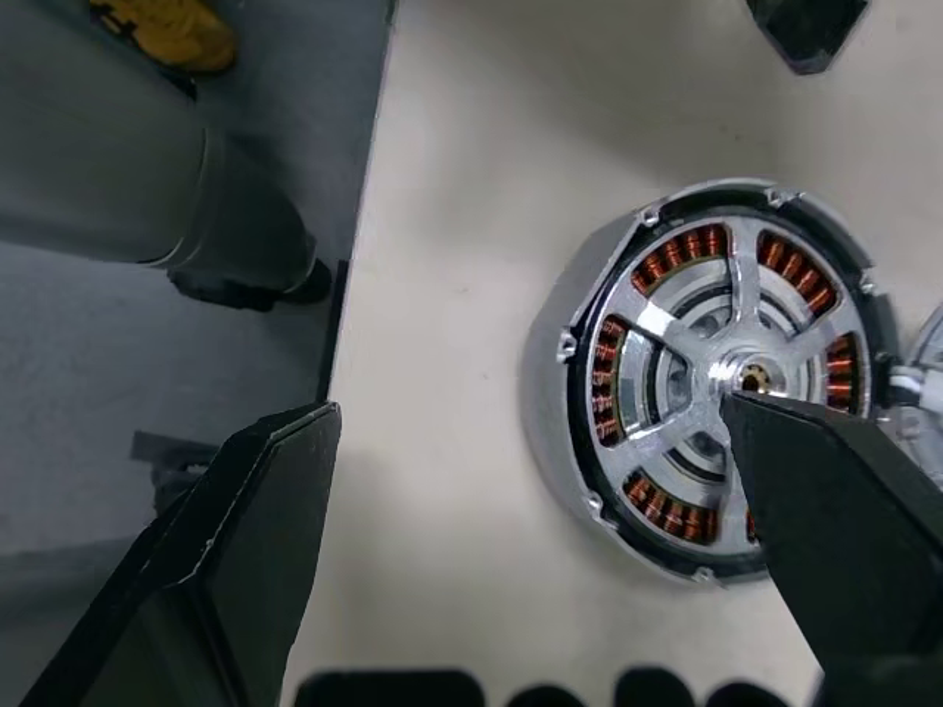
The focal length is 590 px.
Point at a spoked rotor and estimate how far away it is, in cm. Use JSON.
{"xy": [730, 368], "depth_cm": 13.0}
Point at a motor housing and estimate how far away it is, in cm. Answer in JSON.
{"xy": [553, 429], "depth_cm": 13.1}
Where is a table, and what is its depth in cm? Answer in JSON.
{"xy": [441, 485], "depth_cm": 13.6}
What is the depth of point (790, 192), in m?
0.129
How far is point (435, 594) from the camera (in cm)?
13.5
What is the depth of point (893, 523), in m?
0.063
